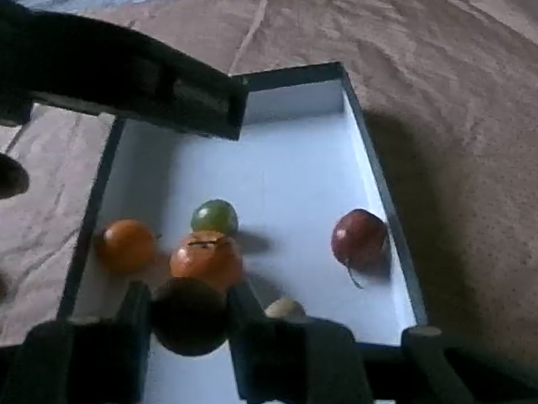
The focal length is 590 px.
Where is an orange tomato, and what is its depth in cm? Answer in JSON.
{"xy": [206, 256], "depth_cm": 31.2}
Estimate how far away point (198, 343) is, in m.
0.132
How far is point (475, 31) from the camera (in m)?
0.520
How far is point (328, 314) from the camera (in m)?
0.301
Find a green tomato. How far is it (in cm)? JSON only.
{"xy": [215, 216], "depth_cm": 35.2}
